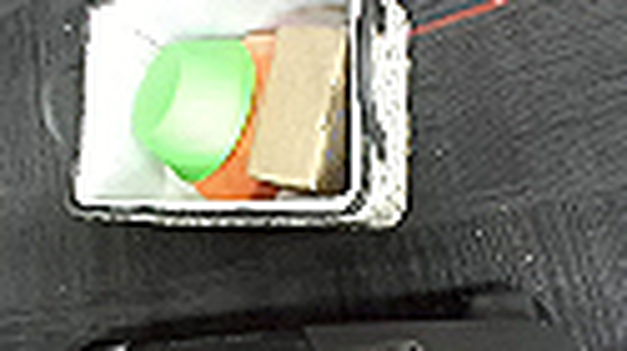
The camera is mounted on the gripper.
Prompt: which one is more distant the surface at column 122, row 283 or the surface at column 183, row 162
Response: surface at column 122, row 283

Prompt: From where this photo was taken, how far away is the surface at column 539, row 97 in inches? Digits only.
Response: 20.2

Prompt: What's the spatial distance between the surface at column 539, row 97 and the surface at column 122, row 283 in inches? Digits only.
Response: 26.1

